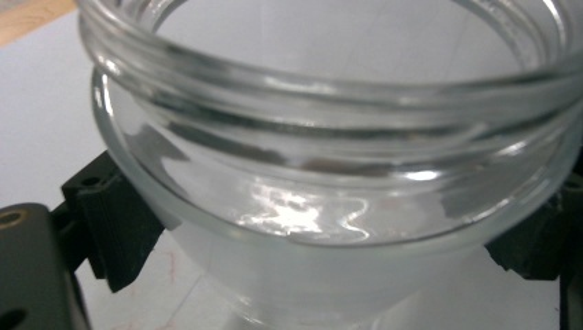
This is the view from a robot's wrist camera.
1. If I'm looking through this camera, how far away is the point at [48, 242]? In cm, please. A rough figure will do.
6
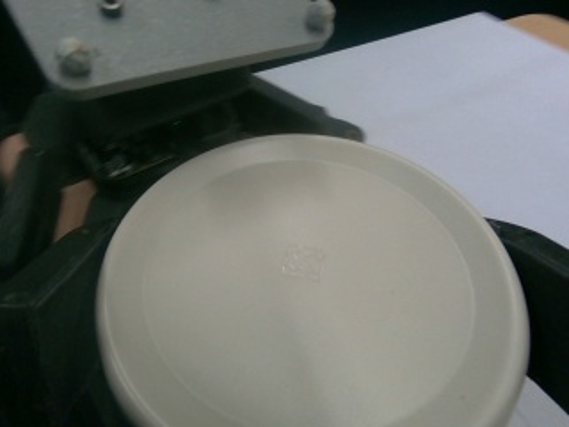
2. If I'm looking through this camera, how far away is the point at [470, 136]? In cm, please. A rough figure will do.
36
